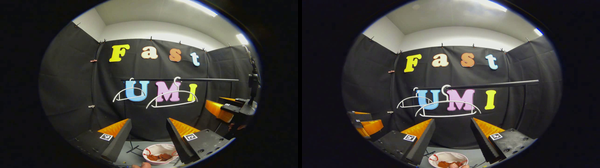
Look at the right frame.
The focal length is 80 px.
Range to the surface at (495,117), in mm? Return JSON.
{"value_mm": 873}
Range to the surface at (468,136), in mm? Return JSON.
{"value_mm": 835}
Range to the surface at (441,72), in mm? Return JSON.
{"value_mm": 942}
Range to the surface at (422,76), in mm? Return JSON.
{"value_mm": 920}
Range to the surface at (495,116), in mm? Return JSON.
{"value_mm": 877}
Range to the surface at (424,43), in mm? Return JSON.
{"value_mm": 1060}
